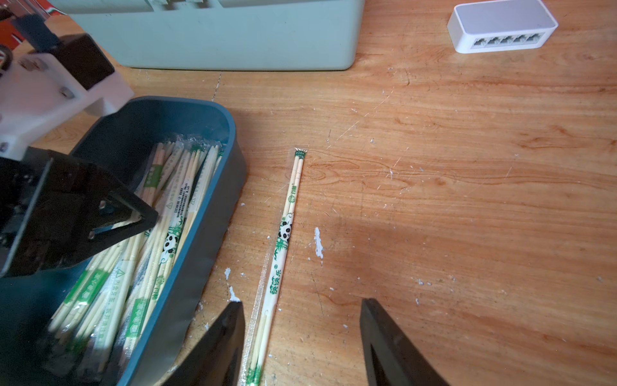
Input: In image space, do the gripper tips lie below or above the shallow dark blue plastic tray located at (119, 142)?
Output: below
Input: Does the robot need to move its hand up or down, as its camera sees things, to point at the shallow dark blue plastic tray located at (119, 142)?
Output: up
